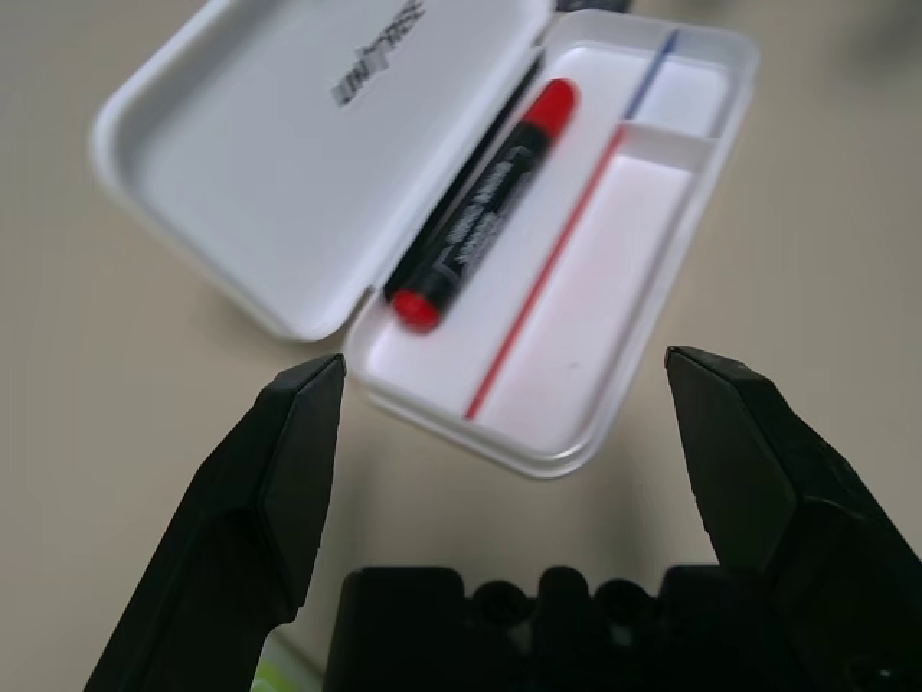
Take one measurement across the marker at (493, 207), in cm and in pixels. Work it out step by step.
Physical span ~ 1.7 cm
Opposite edges: (469, 190), (507, 217)
Span in pixels = sqrt((507 - 469)**2 + (217 - 190)**2) = 47 px
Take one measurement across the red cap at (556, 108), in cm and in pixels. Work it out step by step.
Physical span ~ 1.5 cm
Opposite edges: (538, 96), (568, 116)
Span in pixels = sqrt((568 - 538)**2 + (116 - 96)**2) = 36 px
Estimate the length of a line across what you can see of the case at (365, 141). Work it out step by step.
Physical span ~ 16.8 cm
Opposite edges: (157, 52), (675, 273)
Span in pixels = sqrt((675 - 157)**2 + (273 - 52)**2) = 563 px
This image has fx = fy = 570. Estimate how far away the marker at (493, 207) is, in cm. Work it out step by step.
Distance = focal length * physical span / span in pixels = 570 * 1.7 / 47 = 20.6 cm
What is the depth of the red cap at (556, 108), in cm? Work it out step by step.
Distance = focal length * physical span / span in pixels = 570 * 1.5 / 36 = 23.8 cm
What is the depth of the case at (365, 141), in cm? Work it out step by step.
Distance = focal length * physical span / span in pixels = 570 * 16.8 / 563 = 17.0 cm
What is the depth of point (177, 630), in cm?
6.6
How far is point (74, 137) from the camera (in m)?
0.26
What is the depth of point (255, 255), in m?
0.17
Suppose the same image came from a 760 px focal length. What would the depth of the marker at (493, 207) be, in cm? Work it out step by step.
Distance = focal length * physical span / span in pixels = 760 * 1.7 / 47 = 27.5 cm
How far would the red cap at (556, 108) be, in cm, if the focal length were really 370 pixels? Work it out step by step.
Distance = focal length * physical span / span in pixels = 370 * 1.5 / 36 = 15.4 cm
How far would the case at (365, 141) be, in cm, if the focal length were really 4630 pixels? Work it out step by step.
Distance = focal length * physical span / span in pixels = 4630 * 16.8 / 563 = 138.2 cm
